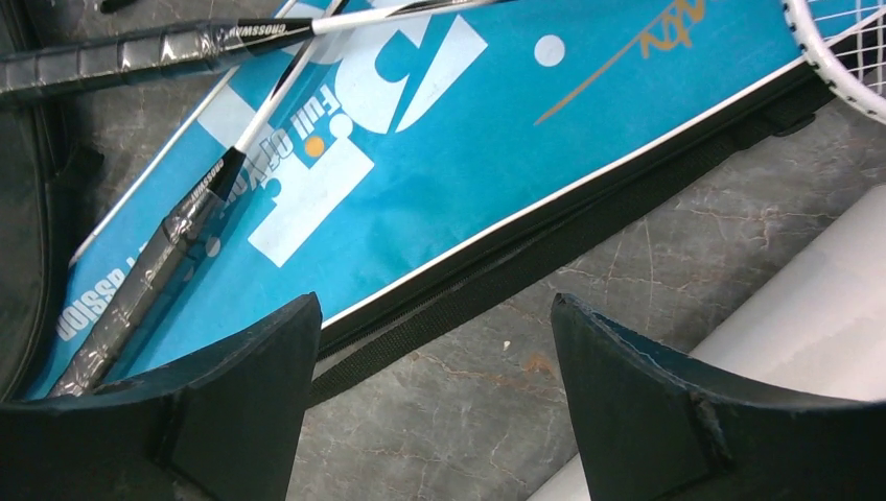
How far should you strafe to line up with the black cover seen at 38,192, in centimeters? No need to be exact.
23 centimeters to the left, approximately.
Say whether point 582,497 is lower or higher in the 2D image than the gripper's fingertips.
Point 582,497 is lower in the 2D image.
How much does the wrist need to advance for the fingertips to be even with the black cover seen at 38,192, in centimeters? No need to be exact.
The black cover seen at 38,192: 11 centimeters.
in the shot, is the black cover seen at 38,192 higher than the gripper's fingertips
Yes.
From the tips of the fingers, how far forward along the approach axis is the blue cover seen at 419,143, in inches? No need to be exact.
5 inches or so.
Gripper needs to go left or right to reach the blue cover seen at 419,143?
Left for the blue cover seen at 419,143.
